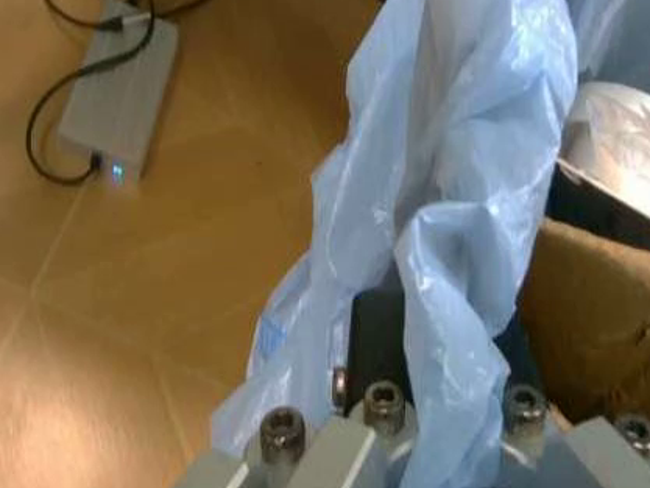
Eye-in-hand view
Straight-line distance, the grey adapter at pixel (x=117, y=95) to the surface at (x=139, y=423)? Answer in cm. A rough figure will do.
45 cm
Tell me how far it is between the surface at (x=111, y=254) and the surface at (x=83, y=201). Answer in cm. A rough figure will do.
9 cm
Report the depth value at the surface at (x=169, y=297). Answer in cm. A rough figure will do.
94 cm
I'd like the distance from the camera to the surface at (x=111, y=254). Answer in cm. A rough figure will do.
94 cm
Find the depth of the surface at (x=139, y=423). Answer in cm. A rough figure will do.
86 cm
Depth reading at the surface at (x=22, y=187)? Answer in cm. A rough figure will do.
93 cm
